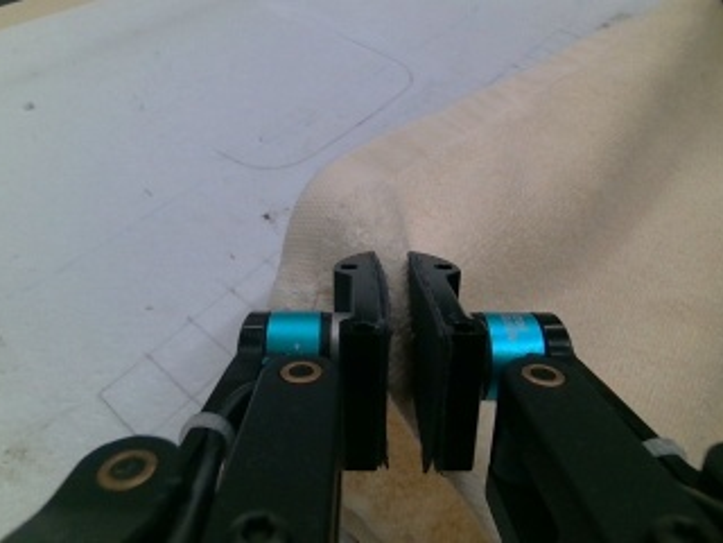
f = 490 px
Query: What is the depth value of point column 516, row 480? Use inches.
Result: 2.8 in
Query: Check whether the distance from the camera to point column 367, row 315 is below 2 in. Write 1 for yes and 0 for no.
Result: 0
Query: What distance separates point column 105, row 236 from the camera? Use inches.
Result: 7.9 in
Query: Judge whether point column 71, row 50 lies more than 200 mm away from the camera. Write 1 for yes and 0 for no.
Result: 1
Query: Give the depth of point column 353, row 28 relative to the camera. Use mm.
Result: 348 mm
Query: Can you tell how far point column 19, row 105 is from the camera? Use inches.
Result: 10.0 in
